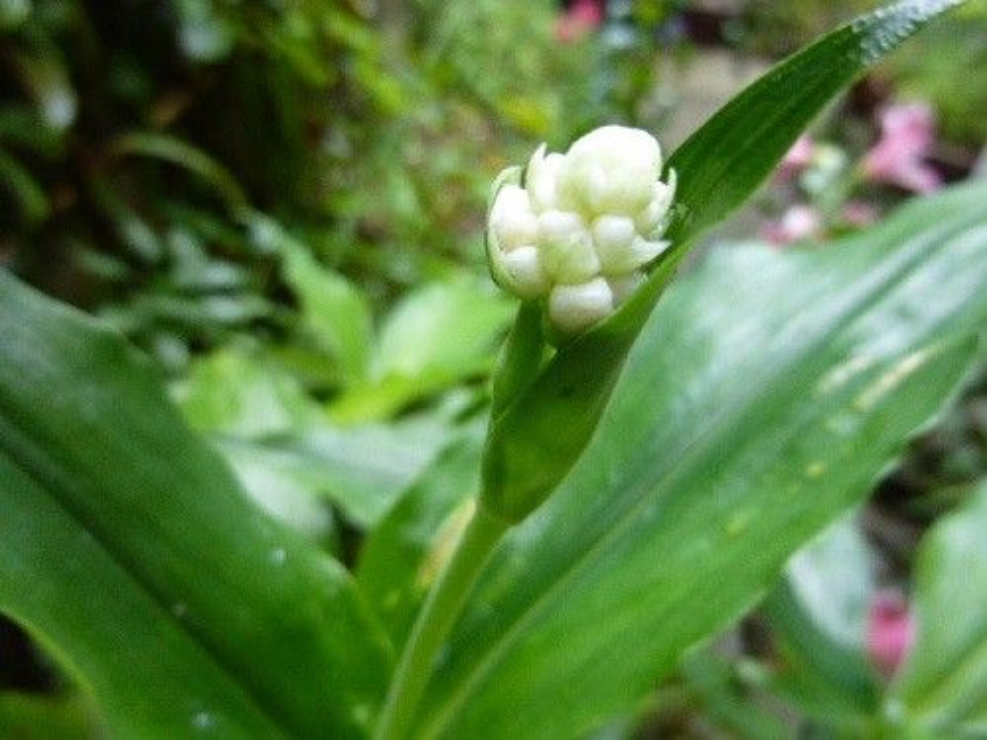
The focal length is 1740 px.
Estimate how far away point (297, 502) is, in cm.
63.1
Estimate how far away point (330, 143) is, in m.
0.993
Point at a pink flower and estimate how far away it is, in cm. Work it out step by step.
Location: (905, 148)
Endpoints: (901, 186), (907, 105)
Size in the image = sqrt((907 - 901)^2 + (186 - 105)^2) = 81 px
Physical size ≈ 4.0 cm
Depth = focal length * physical size / size in the image = 1740 * 4.0 / 81 = 85.9 cm
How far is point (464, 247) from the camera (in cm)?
108.0
